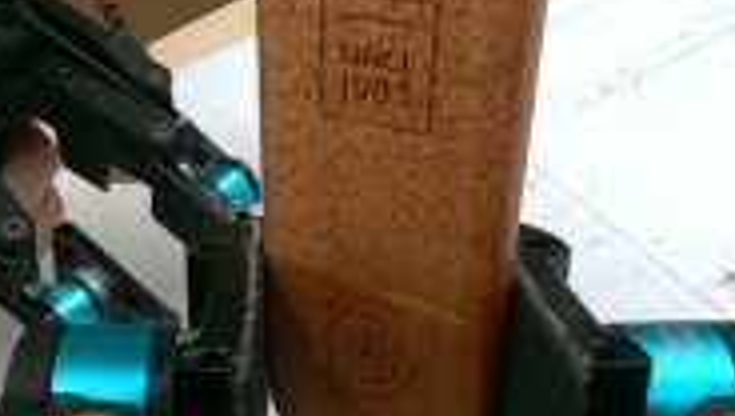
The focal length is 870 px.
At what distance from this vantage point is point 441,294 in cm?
8.8

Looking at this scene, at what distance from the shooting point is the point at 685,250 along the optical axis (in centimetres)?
27.8

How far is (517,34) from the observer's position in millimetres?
83

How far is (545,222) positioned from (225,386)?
0.814 feet

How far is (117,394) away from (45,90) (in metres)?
0.20

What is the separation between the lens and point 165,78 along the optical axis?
10.18 inches

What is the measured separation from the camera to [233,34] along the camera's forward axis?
1.784ft

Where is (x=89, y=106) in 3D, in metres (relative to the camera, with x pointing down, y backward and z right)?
(-0.029, -0.246, -0.081)

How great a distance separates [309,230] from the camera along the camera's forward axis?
88mm

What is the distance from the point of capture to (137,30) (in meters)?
1.96

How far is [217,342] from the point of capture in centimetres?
7.2

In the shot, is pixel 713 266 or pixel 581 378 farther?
pixel 713 266

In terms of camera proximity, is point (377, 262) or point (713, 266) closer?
point (377, 262)

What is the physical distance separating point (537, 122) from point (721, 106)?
6.5 centimetres

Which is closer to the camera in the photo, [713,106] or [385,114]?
[385,114]

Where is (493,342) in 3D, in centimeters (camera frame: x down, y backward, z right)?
(1.4, -8.9, 1.3)

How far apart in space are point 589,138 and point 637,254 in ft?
0.22

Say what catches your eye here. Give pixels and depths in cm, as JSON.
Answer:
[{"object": "spatula", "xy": [389, 82], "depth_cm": 8.4}]
